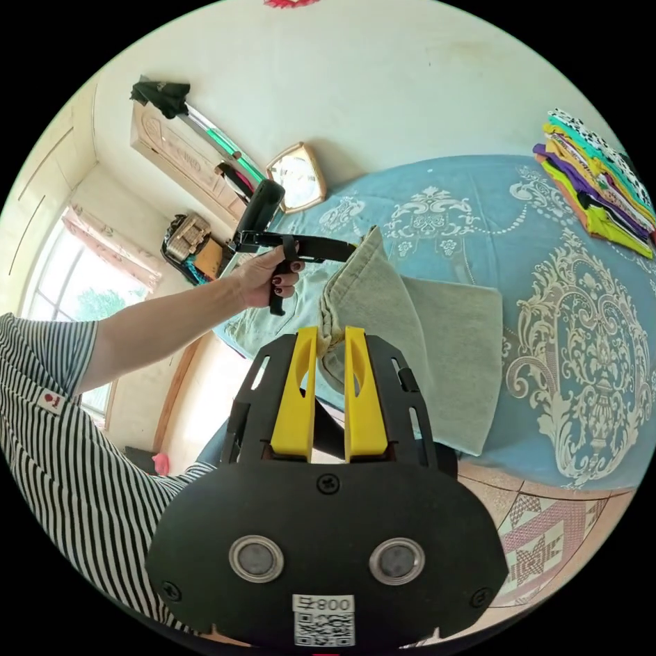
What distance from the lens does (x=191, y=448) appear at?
1.698 m

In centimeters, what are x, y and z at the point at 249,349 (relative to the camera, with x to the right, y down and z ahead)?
(-25.6, 6.8, 60.4)

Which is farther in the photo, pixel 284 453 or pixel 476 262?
pixel 476 262

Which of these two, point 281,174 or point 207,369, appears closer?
point 281,174

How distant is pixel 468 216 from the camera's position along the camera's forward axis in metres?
0.404

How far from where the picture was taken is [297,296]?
61.3 centimetres

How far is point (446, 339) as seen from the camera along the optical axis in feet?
0.983

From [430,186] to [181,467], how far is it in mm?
3390

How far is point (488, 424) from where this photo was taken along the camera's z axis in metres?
0.206

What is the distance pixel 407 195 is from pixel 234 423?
805 millimetres

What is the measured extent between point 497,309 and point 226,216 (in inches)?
95.59

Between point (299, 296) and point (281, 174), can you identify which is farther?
point (281, 174)

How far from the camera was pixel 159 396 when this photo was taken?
2426 mm

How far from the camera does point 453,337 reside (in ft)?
0.964

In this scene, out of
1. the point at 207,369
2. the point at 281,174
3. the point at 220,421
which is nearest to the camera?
the point at 281,174

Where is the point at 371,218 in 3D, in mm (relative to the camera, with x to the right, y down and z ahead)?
(154, -396, 639)

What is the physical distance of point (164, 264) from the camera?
87.58 inches

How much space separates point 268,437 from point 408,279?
426 mm

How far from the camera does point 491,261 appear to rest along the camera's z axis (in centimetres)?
32.0

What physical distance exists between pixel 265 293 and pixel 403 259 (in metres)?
0.364

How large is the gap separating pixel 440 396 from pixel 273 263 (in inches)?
12.29

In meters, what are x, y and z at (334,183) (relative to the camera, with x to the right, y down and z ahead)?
(0.034, -0.848, 0.973)

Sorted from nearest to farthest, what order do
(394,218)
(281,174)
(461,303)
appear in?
(461,303) < (394,218) < (281,174)
